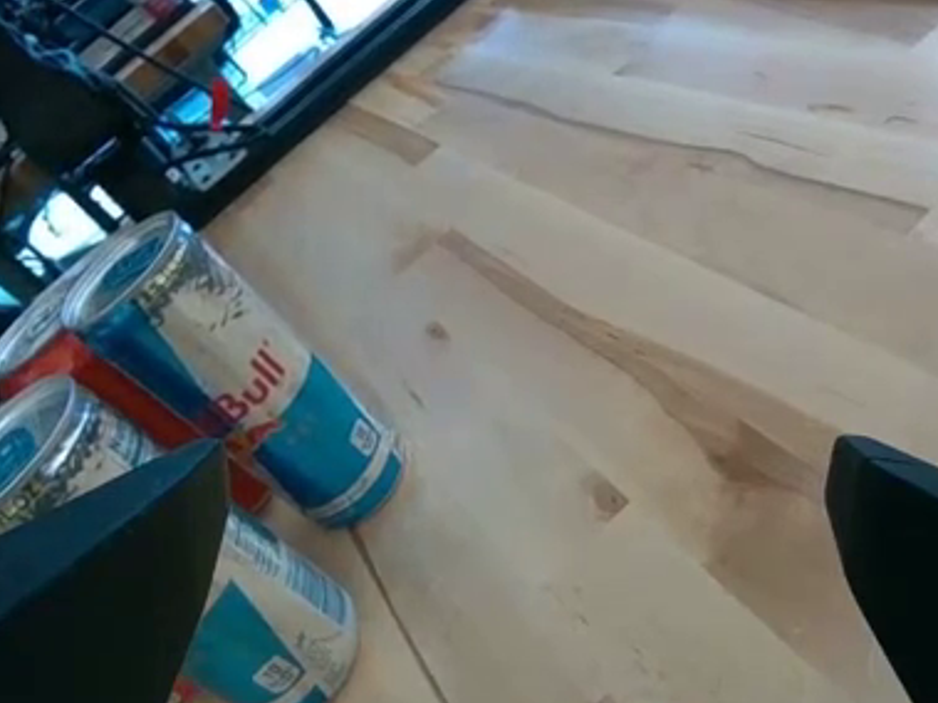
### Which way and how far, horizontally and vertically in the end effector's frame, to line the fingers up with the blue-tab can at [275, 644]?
7.1 cm to the left, 12.3 cm down

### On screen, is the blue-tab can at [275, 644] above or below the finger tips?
below

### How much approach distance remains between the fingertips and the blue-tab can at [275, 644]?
11.3 cm

